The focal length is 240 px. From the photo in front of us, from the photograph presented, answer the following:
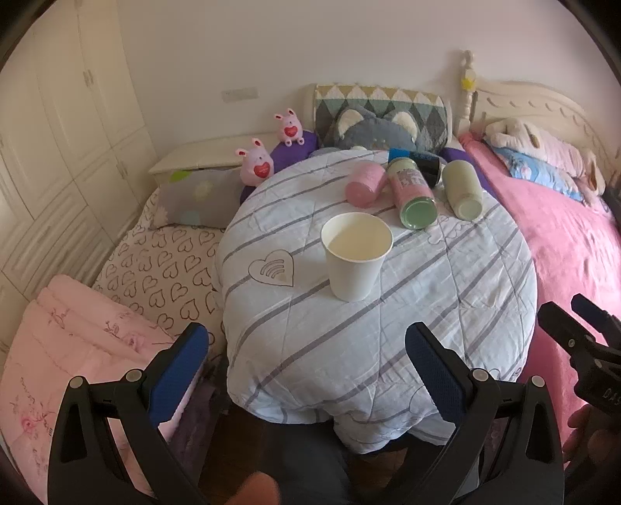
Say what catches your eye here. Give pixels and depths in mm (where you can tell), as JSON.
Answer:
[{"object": "pink cup", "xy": [363, 188], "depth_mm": 373}, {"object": "pale green jar", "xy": [464, 190], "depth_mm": 335}, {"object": "white paper cup", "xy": [356, 256]}]

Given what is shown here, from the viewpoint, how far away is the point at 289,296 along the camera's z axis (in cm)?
29.4

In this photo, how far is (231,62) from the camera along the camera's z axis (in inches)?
40.64

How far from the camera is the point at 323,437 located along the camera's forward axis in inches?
12.92

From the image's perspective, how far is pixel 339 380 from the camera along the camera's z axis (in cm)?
22.5

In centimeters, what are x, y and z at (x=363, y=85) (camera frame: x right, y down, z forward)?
(30.7, -89.4, 99.9)

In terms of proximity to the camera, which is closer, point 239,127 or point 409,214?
point 409,214

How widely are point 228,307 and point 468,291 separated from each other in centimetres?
33.0

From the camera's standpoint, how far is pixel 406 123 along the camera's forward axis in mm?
873

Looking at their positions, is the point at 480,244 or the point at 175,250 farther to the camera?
the point at 175,250

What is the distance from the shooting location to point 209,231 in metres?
1.06

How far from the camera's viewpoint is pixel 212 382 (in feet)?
1.98

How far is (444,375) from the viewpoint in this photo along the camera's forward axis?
69mm

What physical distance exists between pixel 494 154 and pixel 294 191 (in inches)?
44.59

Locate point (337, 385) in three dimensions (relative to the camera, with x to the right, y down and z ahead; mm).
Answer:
(33, 135, 222)

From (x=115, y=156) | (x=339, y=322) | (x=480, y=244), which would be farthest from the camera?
(x=115, y=156)

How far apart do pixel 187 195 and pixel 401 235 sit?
1070mm

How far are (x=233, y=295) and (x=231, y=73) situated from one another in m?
1.44
